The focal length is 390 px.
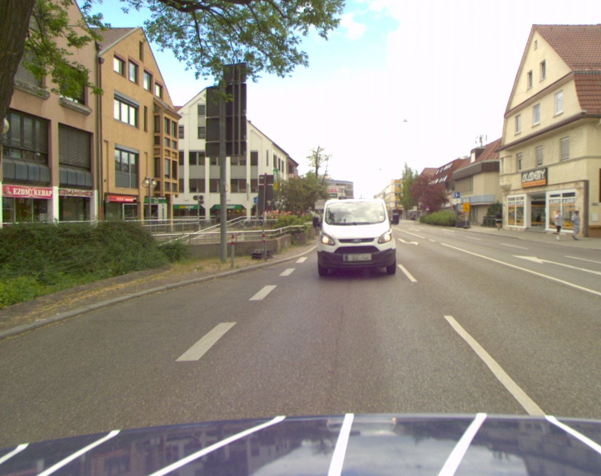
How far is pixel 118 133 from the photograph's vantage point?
89.0 feet

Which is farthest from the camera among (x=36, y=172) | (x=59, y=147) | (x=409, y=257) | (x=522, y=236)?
(x=522, y=236)

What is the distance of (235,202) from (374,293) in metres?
43.0

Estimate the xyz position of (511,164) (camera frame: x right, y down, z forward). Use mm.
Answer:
(18128, -6227, 30872)

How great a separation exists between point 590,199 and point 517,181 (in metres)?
9.83

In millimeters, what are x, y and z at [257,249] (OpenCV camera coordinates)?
(-1480, 393, 14974)

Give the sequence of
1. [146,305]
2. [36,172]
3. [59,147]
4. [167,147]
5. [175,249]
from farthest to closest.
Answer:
[167,147], [59,147], [36,172], [175,249], [146,305]

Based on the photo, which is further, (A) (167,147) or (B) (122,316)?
(A) (167,147)

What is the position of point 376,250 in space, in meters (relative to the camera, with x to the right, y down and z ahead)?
(1.87, 0.29, 9.12)

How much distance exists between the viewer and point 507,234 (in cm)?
2650

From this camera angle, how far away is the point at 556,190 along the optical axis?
2397 cm

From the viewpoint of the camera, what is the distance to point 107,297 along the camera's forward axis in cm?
839

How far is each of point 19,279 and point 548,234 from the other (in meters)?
27.7

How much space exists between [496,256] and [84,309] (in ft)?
40.8

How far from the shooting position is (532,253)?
14.3 m

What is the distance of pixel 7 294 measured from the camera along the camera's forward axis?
7.54 m

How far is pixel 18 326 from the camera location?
6.45m

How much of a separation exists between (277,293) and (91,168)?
813 inches

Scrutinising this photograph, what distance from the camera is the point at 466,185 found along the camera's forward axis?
5482 cm

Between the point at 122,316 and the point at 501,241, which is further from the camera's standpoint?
the point at 501,241

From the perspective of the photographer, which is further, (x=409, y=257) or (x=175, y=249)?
(x=409, y=257)

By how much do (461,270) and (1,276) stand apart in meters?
10.2

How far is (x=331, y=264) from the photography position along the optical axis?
906 centimetres
